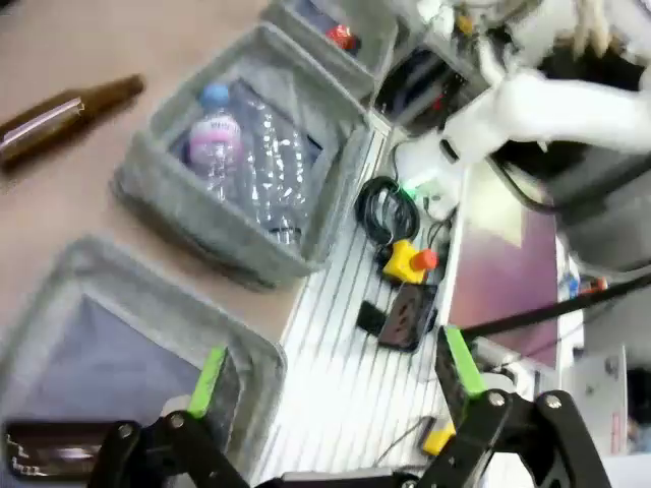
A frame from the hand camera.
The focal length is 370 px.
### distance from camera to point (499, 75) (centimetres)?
173.4

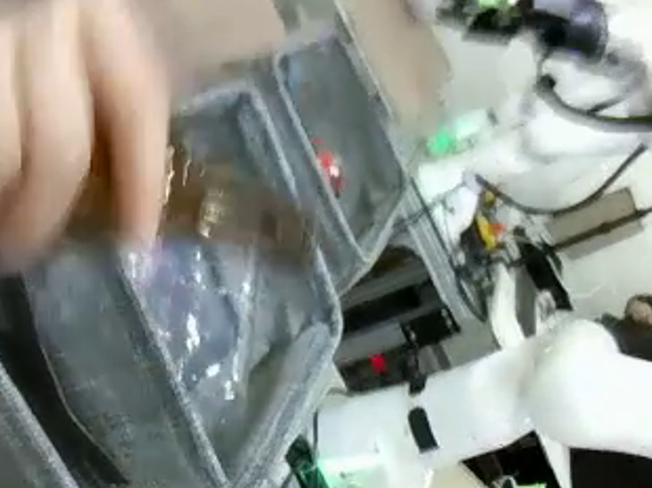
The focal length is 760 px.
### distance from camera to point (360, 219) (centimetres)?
92.2

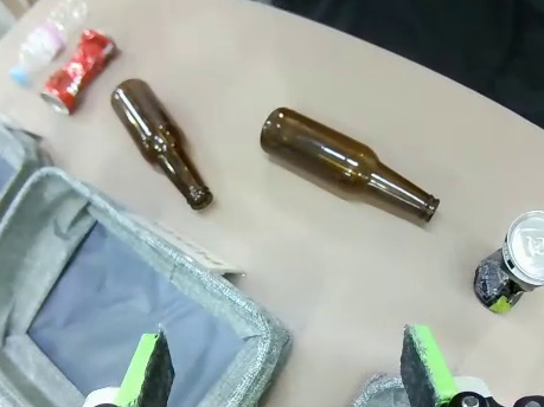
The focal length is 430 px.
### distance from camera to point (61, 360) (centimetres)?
41.0

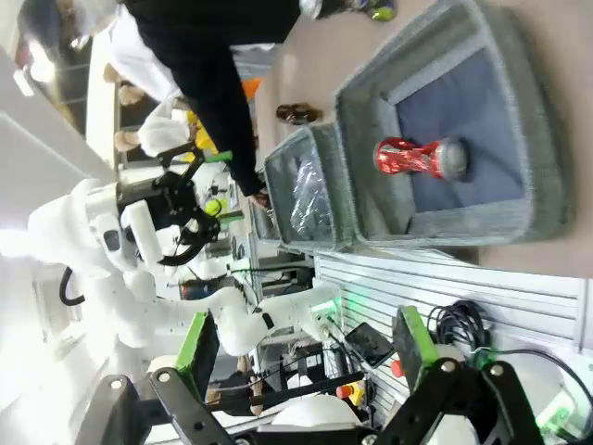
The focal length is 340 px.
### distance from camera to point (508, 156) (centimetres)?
28.6

